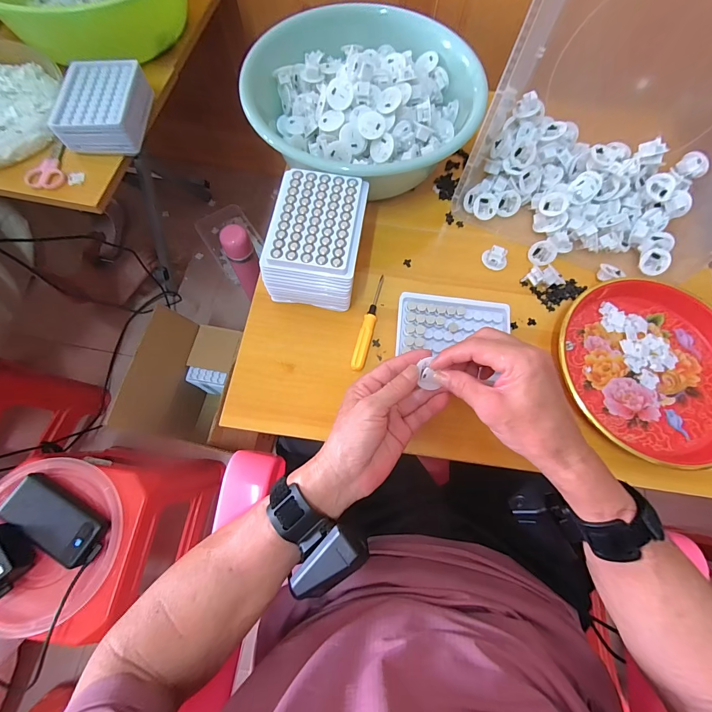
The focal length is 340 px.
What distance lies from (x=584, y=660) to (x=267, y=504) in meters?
0.344

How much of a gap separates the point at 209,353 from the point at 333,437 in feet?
1.883

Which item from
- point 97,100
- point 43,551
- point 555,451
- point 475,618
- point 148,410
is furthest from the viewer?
point 148,410

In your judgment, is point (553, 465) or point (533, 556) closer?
point (553, 465)

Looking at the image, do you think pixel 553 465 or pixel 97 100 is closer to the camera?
pixel 553 465

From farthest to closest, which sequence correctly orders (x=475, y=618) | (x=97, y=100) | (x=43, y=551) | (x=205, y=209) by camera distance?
(x=205, y=209)
(x=43, y=551)
(x=97, y=100)
(x=475, y=618)

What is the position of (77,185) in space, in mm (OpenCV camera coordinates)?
(-369, -225, 453)

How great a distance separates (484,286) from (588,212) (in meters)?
0.163

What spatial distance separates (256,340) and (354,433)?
0.582 ft

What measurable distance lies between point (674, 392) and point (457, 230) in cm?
32.2

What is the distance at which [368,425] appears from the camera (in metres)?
0.303

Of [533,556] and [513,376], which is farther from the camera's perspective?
[533,556]

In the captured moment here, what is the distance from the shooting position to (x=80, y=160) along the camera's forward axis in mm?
465

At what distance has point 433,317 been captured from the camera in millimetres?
398

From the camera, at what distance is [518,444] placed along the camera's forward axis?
0.277 meters

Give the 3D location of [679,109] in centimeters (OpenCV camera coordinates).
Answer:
(37.4, -28.4, 39.5)

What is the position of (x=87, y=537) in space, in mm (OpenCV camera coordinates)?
(-390, 263, 496)

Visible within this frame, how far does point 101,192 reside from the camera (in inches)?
18.11

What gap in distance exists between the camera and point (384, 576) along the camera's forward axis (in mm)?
353

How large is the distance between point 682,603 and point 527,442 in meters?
0.159

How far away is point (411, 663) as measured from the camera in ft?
0.856

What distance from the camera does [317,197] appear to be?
1.202ft

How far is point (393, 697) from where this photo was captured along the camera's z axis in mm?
232
